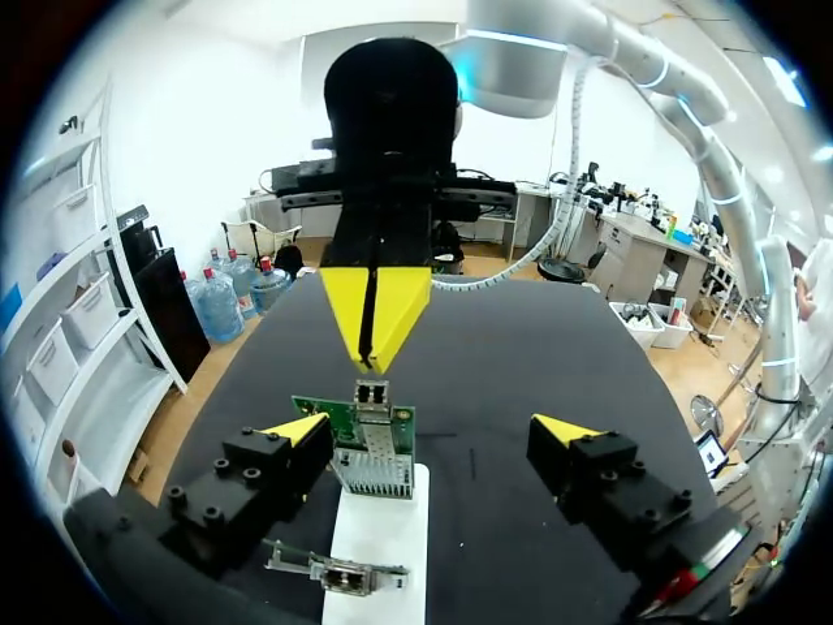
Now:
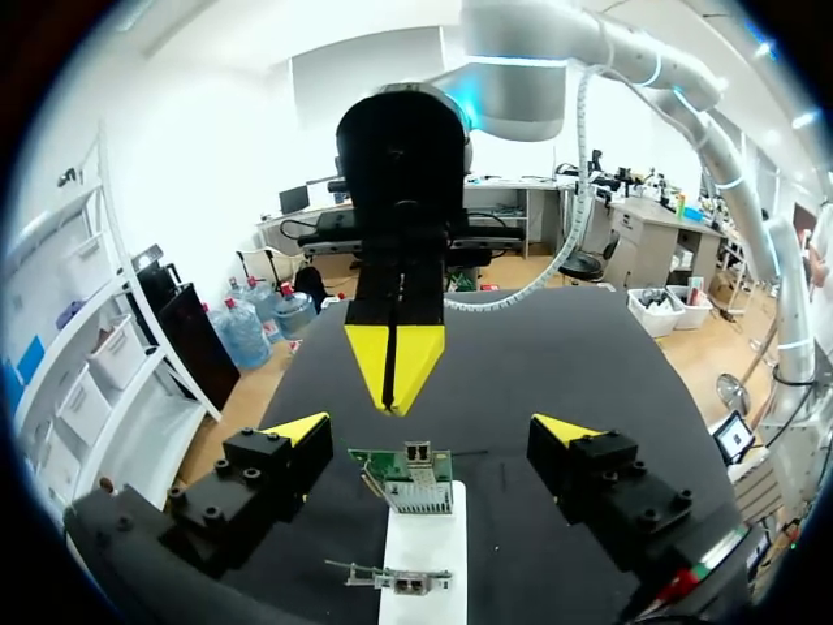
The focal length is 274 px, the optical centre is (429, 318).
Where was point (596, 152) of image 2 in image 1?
[593, 165]
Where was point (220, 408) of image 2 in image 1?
[187, 379]
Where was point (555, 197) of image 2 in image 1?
[546, 204]
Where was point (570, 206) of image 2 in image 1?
[560, 215]
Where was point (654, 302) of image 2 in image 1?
[634, 317]
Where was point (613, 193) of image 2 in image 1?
[605, 206]
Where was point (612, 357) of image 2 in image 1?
[594, 352]
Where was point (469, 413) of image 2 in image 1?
[439, 392]
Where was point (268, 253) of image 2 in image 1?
[253, 226]
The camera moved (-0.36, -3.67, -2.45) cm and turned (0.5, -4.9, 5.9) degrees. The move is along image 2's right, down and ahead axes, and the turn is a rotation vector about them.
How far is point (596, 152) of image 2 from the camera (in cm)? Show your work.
In image 1: (593, 165)
Lens distortion: too large to triangulate
Depth by eye ≈ 152.1 cm
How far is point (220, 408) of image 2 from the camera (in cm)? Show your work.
In image 1: (187, 379)
Lens distortion: too large to triangulate
Depth by eye ≈ 124.7 cm
